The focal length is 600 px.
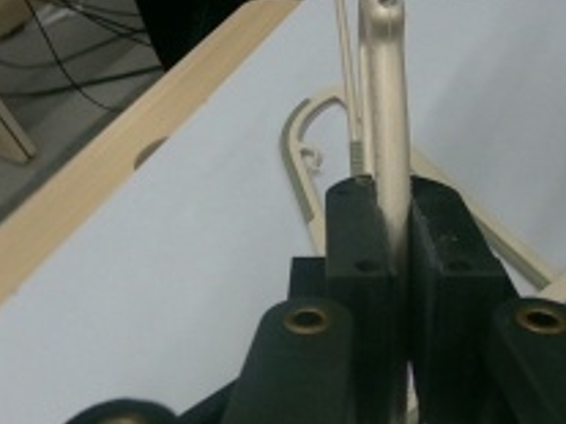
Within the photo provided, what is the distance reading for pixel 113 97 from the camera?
1811mm

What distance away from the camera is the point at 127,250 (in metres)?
0.387

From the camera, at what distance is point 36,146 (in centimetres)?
175.0

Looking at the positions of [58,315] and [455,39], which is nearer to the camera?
[58,315]

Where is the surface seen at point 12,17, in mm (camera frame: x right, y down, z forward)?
(-687, -498, 1560)

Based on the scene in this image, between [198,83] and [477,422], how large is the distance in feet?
1.631

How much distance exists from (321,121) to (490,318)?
36.0 cm

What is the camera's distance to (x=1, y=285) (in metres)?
0.426

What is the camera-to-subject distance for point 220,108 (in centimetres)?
46.9

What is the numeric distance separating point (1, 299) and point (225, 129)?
190 millimetres

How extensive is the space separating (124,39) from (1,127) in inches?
22.09

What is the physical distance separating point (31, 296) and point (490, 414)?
357mm

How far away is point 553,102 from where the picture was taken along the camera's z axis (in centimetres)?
37.1

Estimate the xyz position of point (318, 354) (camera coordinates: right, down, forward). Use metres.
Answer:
(0.004, 0.015, 0.065)

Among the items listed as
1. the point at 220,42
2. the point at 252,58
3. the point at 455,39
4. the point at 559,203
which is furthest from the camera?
the point at 220,42

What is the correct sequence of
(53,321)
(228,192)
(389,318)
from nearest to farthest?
(389,318), (53,321), (228,192)

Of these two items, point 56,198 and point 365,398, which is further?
point 56,198

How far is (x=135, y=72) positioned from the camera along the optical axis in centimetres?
186.7

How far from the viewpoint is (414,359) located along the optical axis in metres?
0.088

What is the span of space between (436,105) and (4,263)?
325 mm

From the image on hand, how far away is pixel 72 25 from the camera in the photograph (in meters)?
2.216

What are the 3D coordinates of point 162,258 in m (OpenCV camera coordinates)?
(-0.072, 0.028, 0.374)

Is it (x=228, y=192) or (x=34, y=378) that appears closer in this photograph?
(x=34, y=378)
